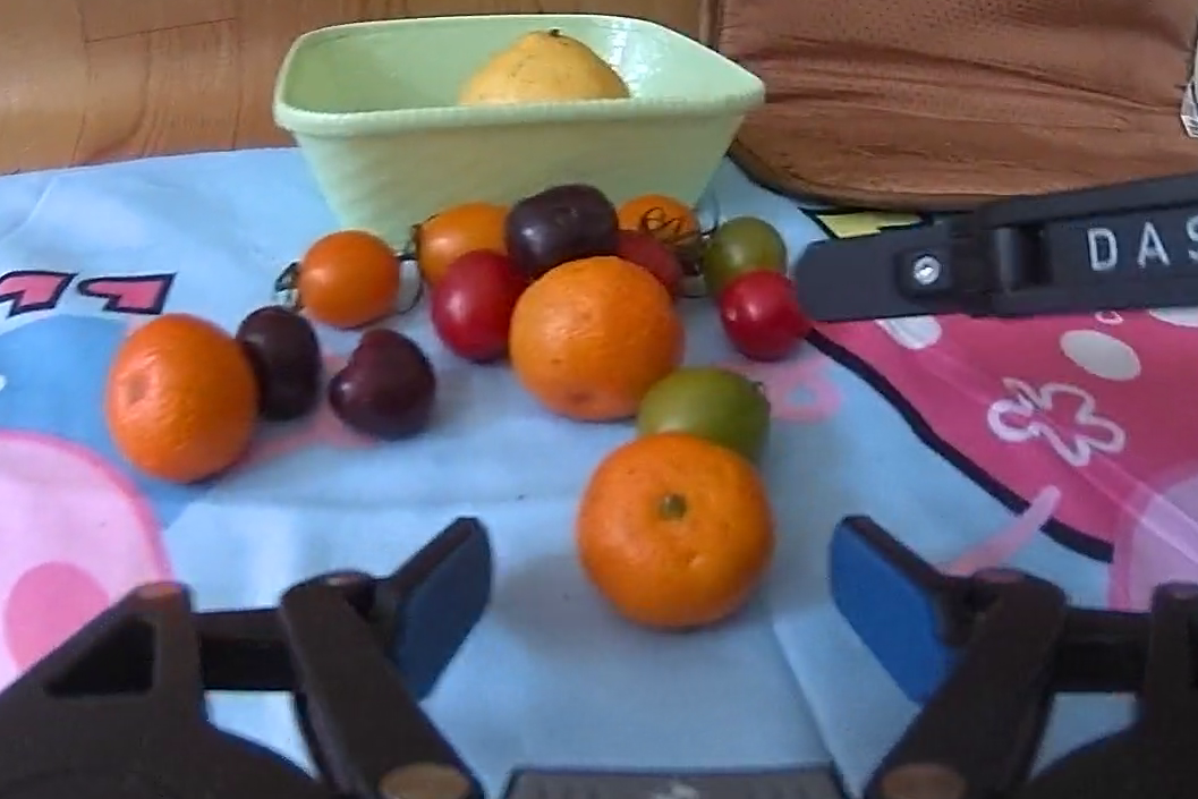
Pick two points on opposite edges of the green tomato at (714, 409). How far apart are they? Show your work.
Real span: about 2.7 cm
Edge pixels: (648, 393), (768, 422)
Span in the image = sqrt((768 - 648)^2 + (422 - 393)^2) = 123 px
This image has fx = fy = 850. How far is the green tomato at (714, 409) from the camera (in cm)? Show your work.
Depth = focal length * real span / span in the image = 850 * 2.7 / 123 = 18.7 cm
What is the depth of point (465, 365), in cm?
22.2
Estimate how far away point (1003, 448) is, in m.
0.21
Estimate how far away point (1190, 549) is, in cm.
18.2
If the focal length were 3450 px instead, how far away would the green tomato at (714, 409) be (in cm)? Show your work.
Depth = focal length * real span / span in the image = 3450 * 2.7 / 123 = 75.7 cm
